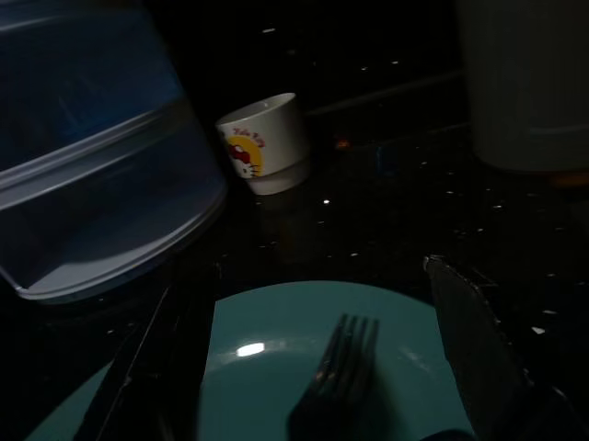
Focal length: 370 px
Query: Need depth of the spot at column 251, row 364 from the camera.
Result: about 17.5 cm
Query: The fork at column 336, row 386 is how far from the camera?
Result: about 14.9 cm
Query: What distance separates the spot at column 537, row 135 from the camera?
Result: about 24.1 cm
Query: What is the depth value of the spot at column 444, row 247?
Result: about 21.7 cm
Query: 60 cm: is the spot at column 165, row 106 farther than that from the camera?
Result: no
